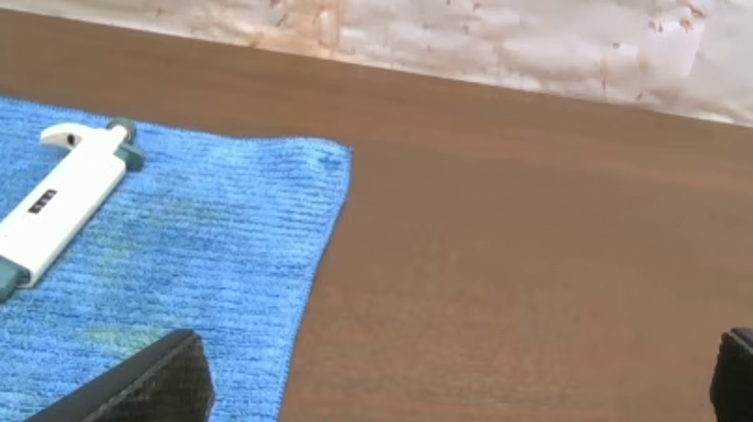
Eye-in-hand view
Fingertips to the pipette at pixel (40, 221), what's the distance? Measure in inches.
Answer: approx. 12.0 in
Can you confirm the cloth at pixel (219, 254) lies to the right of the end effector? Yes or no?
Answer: no
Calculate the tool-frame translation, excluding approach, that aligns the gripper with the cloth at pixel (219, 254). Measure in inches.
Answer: 5.6 in to the left, then 5.3 in down
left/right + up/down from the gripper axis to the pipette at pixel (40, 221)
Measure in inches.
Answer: 8.8 in to the left, then 4.0 in down
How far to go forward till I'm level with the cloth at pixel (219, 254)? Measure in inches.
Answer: approx. 7.8 in
